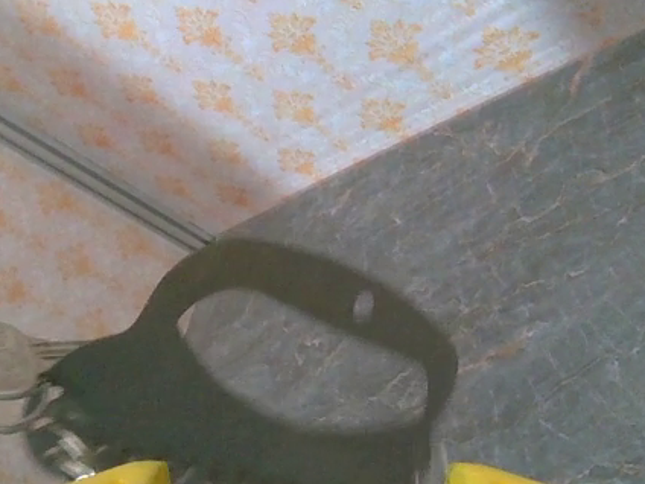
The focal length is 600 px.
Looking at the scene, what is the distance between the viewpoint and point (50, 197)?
815mm

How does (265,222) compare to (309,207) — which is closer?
(309,207)

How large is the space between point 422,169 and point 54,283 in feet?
1.707

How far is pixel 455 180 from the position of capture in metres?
0.531

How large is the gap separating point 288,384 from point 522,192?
27.3cm

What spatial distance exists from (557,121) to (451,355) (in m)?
0.203

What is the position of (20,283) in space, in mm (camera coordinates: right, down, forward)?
(-395, 55, 763)

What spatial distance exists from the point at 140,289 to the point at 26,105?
29.3cm

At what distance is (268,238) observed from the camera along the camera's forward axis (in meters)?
0.752

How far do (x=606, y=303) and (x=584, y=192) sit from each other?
0.091m

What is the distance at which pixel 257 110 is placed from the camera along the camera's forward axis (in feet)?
2.156

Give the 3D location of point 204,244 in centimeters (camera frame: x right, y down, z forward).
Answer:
(-18.5, 0.4, 93.1)

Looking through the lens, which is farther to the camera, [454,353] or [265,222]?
[265,222]

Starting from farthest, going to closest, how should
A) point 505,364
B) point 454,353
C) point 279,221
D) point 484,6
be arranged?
point 279,221 → point 484,6 → point 454,353 → point 505,364

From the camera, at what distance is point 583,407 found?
337mm

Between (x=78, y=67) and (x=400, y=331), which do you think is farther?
(x=78, y=67)

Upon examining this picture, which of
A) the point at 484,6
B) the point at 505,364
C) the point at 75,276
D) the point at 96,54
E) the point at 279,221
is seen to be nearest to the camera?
the point at 505,364

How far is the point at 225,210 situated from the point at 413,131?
0.341 metres

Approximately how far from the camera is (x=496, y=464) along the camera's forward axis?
358mm

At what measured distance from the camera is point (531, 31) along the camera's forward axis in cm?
48.9

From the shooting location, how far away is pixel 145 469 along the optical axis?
84mm

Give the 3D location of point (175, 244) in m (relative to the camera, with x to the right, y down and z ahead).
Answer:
(-0.228, 0.004, 0.919)

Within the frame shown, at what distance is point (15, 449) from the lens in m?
0.714
